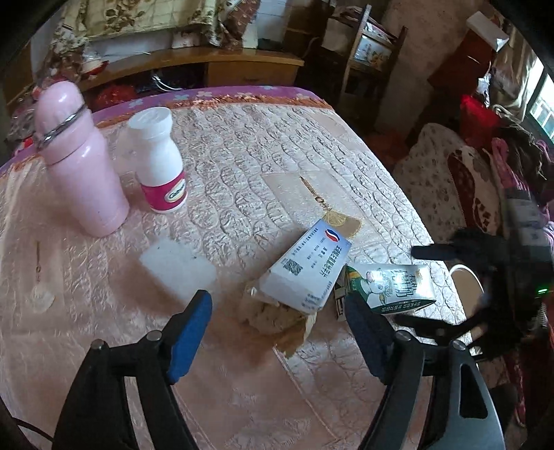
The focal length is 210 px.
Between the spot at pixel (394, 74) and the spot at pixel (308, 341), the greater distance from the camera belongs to the spot at pixel (394, 74).
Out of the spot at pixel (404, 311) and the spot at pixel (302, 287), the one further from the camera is the spot at pixel (404, 311).
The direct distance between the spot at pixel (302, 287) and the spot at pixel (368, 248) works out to 5.6 inches.
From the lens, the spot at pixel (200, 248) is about 7.9 inches away.
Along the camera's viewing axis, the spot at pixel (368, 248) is 9.6 inches out.
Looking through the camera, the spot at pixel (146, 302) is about 6.3 inches away.
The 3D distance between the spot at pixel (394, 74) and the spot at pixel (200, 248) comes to 60.6 inches.
